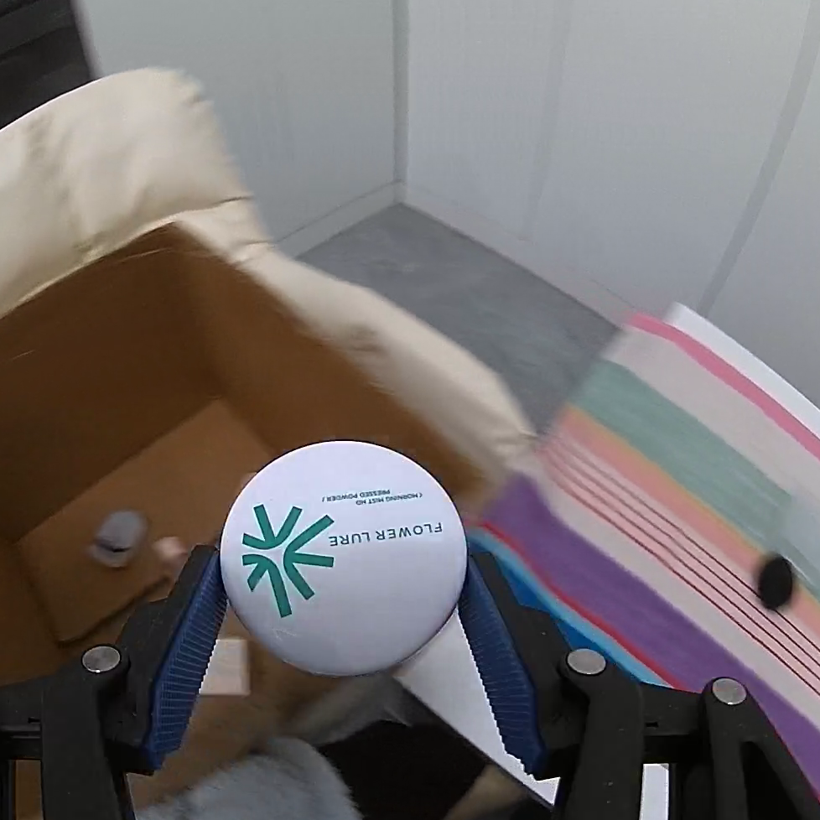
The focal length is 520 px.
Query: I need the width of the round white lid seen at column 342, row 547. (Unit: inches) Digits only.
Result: 2.1
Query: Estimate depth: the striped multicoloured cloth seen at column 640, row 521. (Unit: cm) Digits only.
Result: 37.5
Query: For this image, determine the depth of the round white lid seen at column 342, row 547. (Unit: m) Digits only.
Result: 0.109
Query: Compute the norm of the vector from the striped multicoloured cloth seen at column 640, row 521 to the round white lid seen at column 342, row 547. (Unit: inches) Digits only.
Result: 14.6
